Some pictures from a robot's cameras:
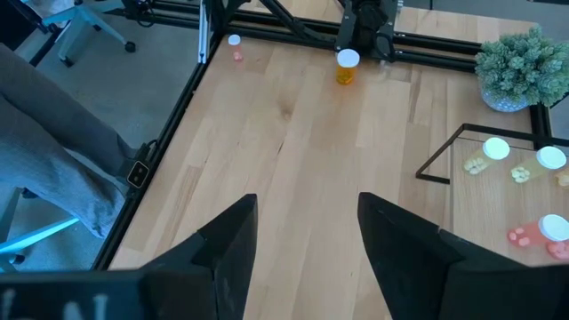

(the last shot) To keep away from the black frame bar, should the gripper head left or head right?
left
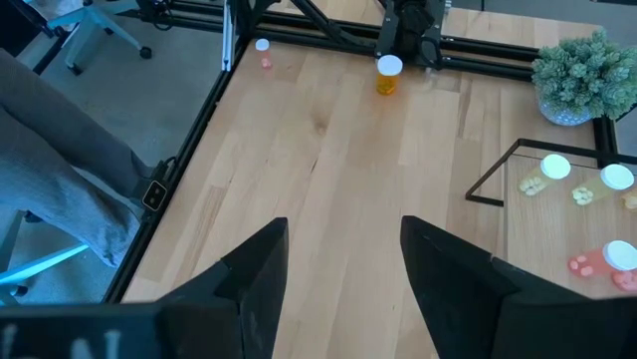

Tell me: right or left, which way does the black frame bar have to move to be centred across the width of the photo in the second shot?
left
